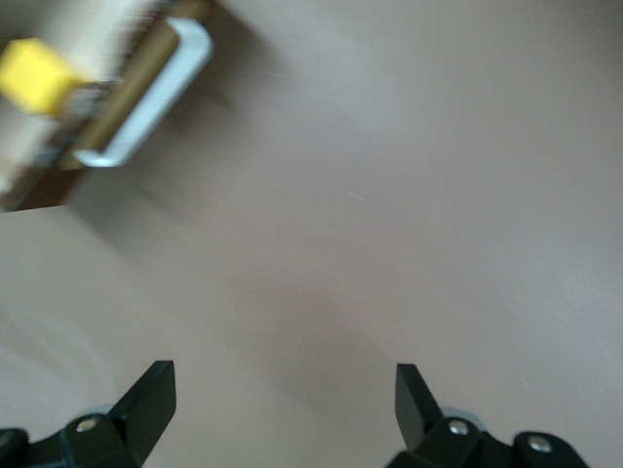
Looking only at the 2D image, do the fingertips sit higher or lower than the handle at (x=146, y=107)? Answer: The fingertips are lower in the 2D image.
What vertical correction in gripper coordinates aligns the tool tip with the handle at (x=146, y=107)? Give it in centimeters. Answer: Shift 16.0 centimeters up.
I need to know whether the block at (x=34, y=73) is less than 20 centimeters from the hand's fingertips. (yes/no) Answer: no
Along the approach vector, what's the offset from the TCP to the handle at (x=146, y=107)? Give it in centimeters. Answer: Around 22.3 centimeters to go.
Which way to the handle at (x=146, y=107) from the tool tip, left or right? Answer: Left, as far as I can tell.
